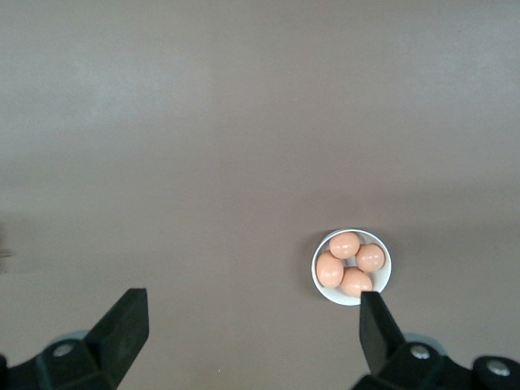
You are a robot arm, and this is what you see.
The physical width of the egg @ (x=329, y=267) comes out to 4 centimetres.
